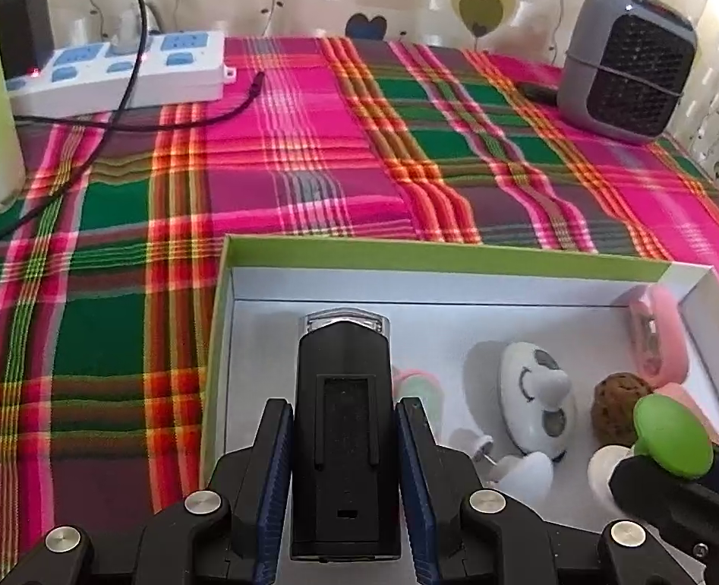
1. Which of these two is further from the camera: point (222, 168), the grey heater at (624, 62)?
grey heater at (624, 62)
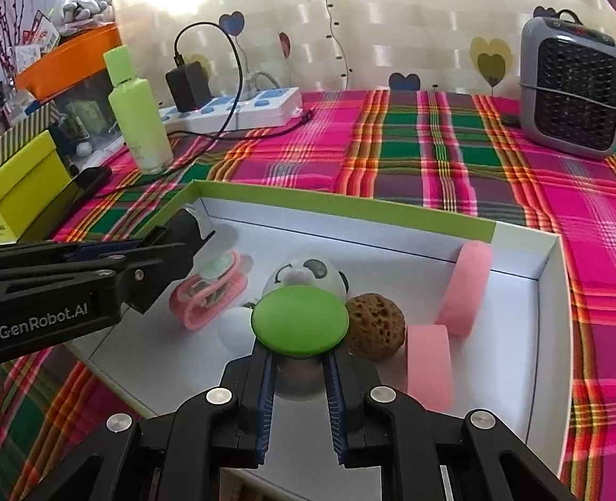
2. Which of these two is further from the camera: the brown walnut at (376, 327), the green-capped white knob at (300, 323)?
brown walnut
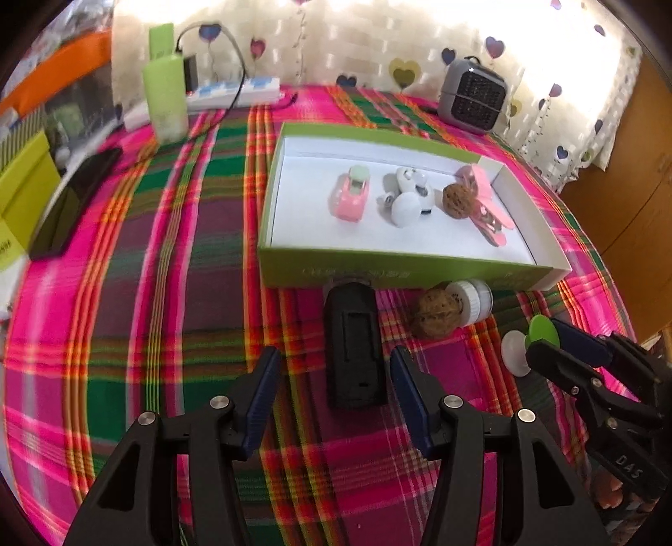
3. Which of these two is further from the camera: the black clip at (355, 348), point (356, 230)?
point (356, 230)
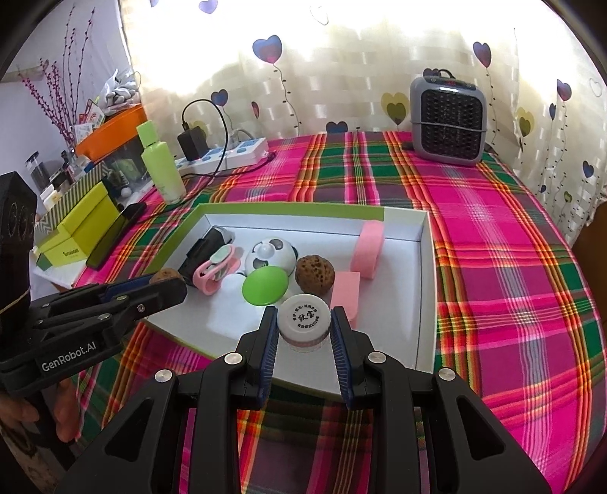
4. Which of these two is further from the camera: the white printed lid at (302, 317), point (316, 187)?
point (316, 187)
